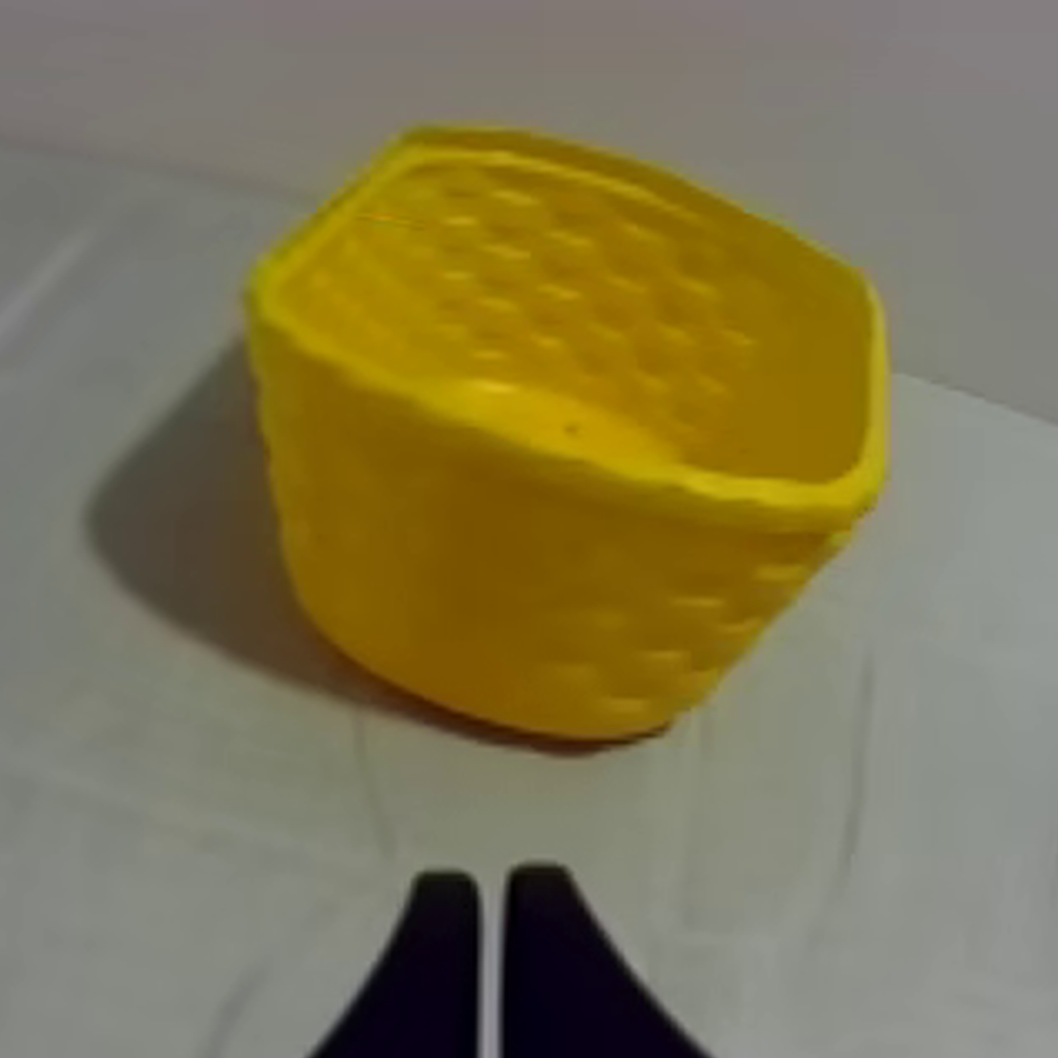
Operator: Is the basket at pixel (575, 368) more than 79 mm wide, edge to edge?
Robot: Yes.
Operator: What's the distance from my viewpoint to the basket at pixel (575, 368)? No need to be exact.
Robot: About 541 mm.
